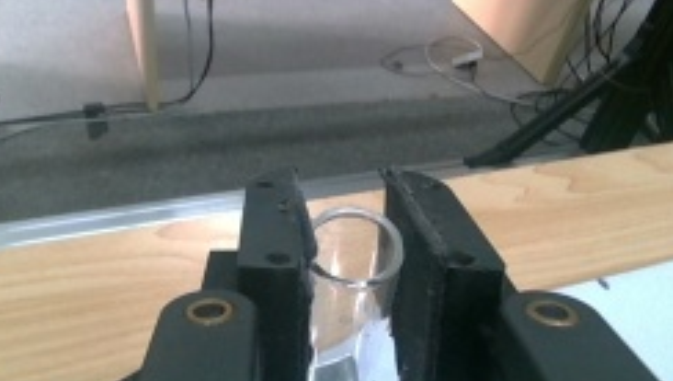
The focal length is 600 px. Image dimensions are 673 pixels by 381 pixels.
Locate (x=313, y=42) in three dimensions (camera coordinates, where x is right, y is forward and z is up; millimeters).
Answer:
(-77, 1877, 458)

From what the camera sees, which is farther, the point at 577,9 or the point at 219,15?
the point at 219,15

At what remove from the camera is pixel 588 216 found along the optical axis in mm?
360

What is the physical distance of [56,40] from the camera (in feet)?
5.594

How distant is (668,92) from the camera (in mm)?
1389

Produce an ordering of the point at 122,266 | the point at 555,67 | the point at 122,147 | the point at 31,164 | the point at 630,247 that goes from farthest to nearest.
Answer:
the point at 555,67 → the point at 122,147 → the point at 31,164 → the point at 630,247 → the point at 122,266

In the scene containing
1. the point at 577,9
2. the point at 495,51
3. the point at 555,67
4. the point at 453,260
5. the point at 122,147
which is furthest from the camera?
the point at 495,51

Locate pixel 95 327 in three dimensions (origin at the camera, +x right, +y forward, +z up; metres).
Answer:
(-0.104, 0.247, -0.059)

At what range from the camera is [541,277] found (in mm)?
316

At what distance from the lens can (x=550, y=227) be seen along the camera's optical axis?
346mm

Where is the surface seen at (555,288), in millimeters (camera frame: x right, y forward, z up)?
(110, 312, -50)

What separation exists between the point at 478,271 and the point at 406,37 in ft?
6.550

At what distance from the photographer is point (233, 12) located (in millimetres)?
1968

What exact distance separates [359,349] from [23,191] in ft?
4.243

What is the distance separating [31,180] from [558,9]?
146.3 cm

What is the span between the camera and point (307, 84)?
168.4cm

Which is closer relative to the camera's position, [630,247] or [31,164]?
[630,247]

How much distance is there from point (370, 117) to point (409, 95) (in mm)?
174

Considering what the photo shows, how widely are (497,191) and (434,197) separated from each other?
0.899ft

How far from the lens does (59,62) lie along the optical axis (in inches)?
63.51

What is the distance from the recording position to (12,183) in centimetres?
121.4

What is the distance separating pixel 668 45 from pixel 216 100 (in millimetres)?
1041

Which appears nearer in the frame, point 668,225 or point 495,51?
point 668,225
